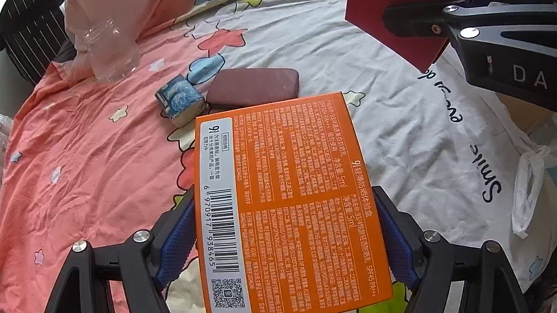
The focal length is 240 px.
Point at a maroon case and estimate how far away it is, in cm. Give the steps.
Location: (236, 88)
Edge pixels: (208, 88), (298, 87)
Size in the image = √((298 - 208)² + (88 - 87)²) = 90 px
True size ≈ 10.7 cm
Distance from the camera = focal length · true size / size in the image = 240 · 10.7 / 90 = 28.5 cm
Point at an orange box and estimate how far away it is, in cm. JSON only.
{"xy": [289, 245], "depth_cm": 8.3}
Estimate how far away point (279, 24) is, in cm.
36.6
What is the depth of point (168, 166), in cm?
22.9
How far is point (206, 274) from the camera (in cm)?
7.8
